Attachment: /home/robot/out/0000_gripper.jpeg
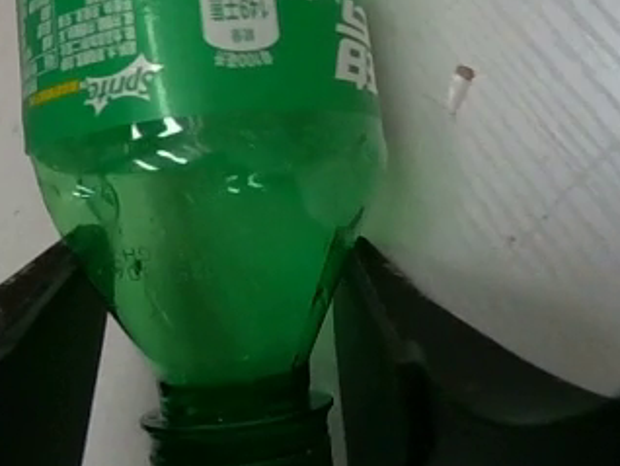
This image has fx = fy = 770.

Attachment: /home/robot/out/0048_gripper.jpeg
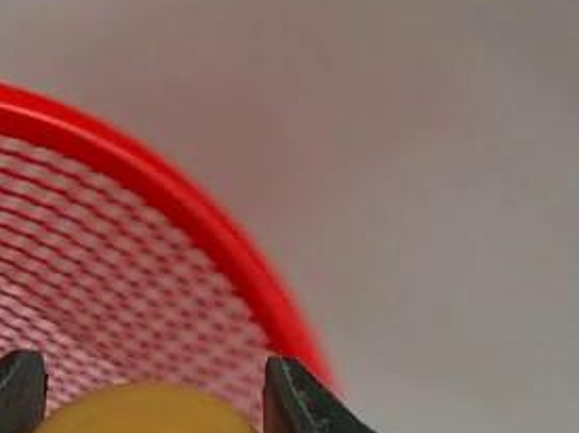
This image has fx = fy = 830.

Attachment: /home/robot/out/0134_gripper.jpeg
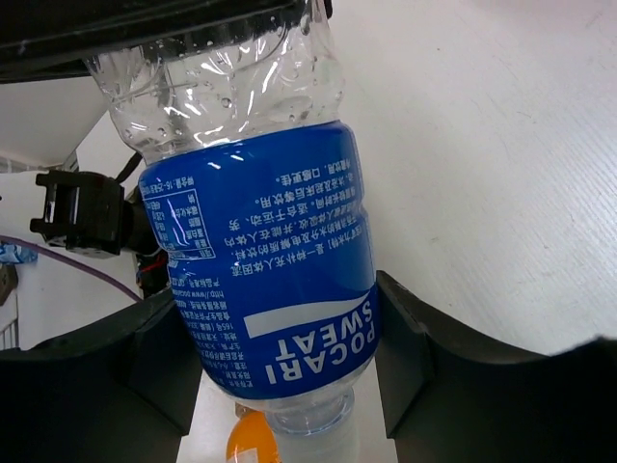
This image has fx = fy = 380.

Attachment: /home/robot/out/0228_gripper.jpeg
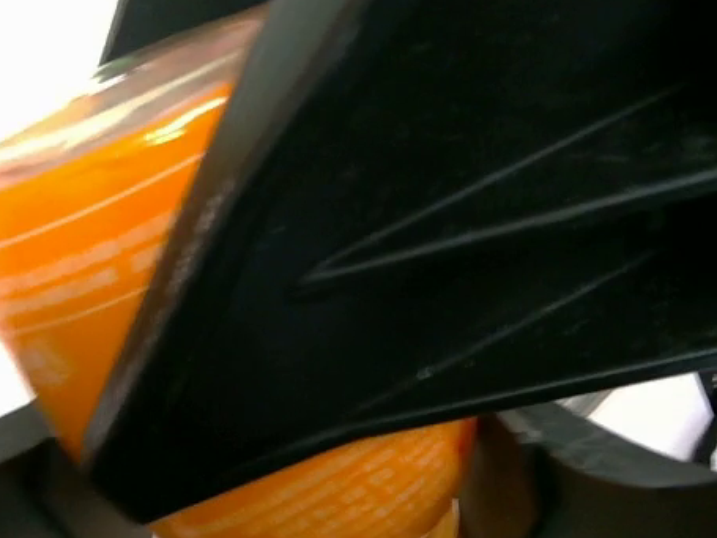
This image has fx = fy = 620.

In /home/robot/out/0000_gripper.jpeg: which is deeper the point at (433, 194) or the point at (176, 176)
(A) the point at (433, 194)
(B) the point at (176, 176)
(A) the point at (433, 194)
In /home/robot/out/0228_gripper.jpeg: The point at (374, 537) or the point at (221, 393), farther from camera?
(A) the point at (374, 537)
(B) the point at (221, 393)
(A) the point at (374, 537)
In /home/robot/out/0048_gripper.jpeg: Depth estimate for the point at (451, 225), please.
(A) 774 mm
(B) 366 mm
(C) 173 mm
(B) 366 mm
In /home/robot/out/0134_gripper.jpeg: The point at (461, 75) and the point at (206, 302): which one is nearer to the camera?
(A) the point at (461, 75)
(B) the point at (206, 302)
(B) the point at (206, 302)
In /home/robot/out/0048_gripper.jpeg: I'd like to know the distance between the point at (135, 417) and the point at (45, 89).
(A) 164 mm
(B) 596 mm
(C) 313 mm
(C) 313 mm
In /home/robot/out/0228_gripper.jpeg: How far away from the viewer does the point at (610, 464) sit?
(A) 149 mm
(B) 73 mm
(B) 73 mm
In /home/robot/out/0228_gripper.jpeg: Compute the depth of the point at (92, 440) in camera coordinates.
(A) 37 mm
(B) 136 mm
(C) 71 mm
(C) 71 mm
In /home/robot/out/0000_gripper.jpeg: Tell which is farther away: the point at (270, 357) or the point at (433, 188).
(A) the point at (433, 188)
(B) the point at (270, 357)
(A) the point at (433, 188)
